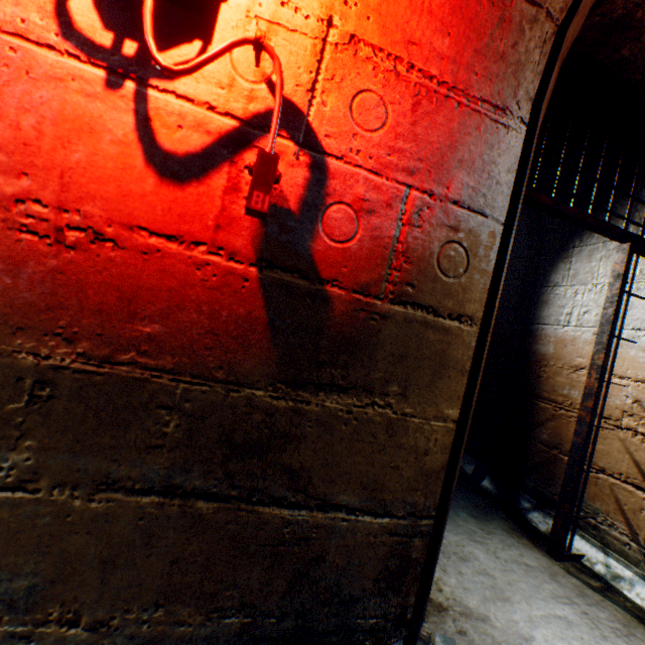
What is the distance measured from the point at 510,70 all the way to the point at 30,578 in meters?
1.91

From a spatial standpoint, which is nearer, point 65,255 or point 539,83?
point 65,255

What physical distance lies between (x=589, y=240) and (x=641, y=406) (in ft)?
4.36

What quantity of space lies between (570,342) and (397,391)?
2398 millimetres

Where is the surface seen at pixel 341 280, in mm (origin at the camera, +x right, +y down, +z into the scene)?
(53, -118, 912)

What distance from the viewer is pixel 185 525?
0.84m

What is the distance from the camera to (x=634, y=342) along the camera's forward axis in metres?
2.17

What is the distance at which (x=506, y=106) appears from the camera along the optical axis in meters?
1.02

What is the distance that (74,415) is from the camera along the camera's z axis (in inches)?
30.1

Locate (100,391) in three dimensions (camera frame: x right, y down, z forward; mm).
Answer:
(-534, 166, 775)

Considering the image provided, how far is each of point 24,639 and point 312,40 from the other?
1.65 m

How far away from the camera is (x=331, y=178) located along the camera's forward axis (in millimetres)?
889

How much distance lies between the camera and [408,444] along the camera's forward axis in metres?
0.99

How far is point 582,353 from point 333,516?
253 cm

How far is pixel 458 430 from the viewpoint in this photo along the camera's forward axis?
1050 millimetres

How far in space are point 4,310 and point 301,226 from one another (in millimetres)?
712

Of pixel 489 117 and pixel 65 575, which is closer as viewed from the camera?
pixel 65 575

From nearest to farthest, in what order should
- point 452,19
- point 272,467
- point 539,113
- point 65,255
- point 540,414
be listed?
point 65,255
point 272,467
point 452,19
point 539,113
point 540,414

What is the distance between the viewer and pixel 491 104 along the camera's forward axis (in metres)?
1.00

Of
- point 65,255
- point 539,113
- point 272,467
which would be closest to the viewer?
point 65,255

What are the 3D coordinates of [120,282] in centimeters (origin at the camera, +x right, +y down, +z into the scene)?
(-48, -10, 77)

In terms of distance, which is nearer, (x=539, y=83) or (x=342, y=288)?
(x=342, y=288)

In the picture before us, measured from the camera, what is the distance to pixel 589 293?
2.54 m
